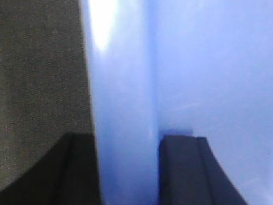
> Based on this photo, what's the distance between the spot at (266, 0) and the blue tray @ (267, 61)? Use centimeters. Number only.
2.0
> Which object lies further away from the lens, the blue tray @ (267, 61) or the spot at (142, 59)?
blue tray @ (267, 61)
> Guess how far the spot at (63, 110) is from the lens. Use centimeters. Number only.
27.0
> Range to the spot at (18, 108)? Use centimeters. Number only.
28.4
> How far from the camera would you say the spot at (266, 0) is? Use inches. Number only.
5.0
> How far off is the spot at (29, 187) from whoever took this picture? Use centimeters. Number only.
8.2
